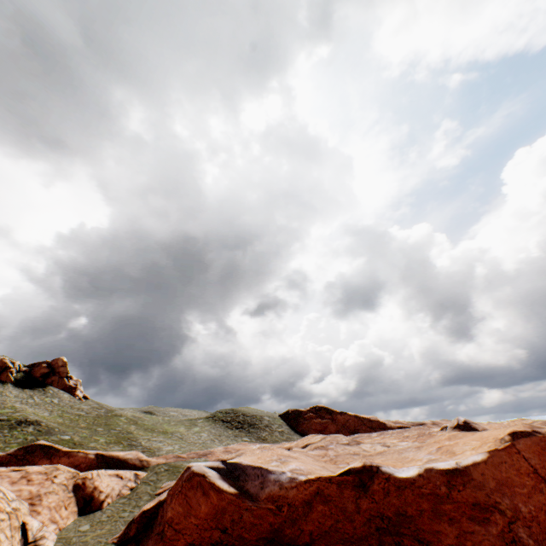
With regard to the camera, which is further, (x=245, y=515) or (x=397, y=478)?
(x=245, y=515)

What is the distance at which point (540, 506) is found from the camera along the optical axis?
13.8m

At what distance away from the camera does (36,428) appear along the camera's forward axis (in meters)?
38.1

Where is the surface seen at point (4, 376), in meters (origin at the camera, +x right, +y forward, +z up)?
(-51.20, 52.09, -19.78)

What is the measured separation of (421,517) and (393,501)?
1373mm

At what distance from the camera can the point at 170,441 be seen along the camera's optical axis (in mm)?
41312

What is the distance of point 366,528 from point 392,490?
2640mm

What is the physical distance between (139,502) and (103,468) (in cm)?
747

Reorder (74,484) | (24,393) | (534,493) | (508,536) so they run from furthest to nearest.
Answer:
(24,393), (74,484), (534,493), (508,536)

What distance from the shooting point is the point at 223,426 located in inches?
2143

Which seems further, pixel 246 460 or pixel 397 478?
pixel 246 460

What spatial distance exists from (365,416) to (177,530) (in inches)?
2062

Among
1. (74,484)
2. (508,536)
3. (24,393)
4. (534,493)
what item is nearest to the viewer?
(508,536)

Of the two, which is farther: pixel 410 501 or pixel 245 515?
pixel 245 515

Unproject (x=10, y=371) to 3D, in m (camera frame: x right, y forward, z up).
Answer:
(-51.14, 53.22, -19.21)

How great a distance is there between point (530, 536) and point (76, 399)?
70.9 meters

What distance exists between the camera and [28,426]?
3838 cm

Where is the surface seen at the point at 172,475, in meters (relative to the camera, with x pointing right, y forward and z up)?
(-10.41, 28.36, -21.05)

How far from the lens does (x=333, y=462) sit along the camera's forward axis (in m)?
21.9

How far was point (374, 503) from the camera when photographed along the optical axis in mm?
14867

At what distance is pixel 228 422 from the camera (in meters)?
55.9

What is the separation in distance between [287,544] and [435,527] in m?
7.98

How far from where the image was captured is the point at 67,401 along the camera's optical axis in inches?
2186
